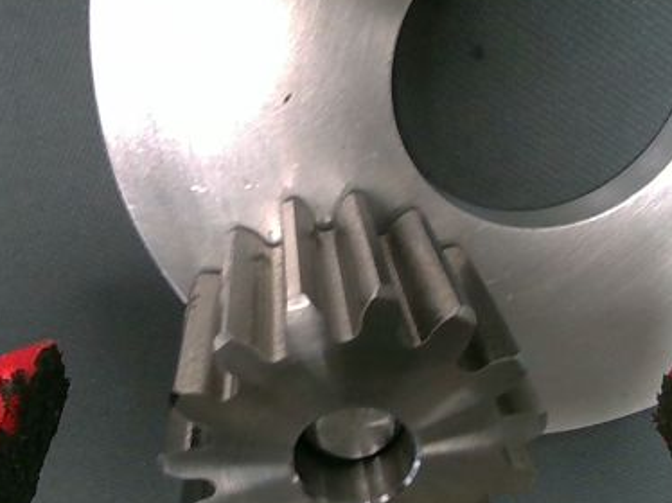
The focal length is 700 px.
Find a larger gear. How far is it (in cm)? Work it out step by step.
Pixel: (356, 408)
Edge pixels: (180, 364), (543, 425)
Span in the image = √((543 - 180)² + (425 - 364)²) = 368 px
Actual span ≈ 4.9 cm
Distance from the camera = focal length · actual span / span in the image = 700 · 4.9 / 368 = 9.3 cm
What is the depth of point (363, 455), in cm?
9.9
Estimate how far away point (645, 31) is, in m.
0.11
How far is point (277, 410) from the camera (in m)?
0.09
